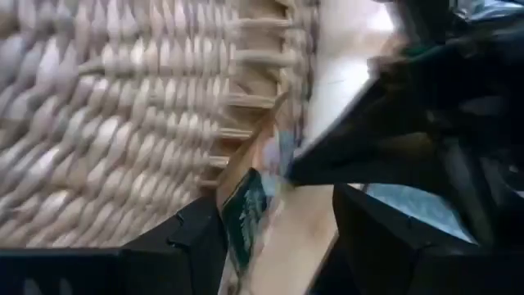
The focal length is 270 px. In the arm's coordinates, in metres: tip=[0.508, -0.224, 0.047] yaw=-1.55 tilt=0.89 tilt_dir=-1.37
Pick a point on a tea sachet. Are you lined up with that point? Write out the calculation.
Tea sachet: pixel (246, 208)
Spot straight below the gripper: (260, 188)
Error right in the image ≈ -0.010 m
Error up in the image ≈ -0.007 m
Image right, in the arm's axes = (cos(yaw), sin(yaw)) = (cos(-1.55), sin(-1.55)) = (0.021, -1.000)
Image up, in the arm's axes = (-sin(yaw), cos(yaw)) = (1.000, 0.021)
Move = error right × image right + error up × image up = -0.010 × (0.021, -1.000) + (-0.007) × (1.000, 0.021) = (-0.007, 0.010) m
New position = tip + move = (0.508, -0.224) + (-0.007, 0.010) = (0.501, -0.214) m
Length of the move = √((-0.007)² + 0.010²) = 0.012 m
Lined up (within 0.02 m)? 0.012 < 0.02, so yes
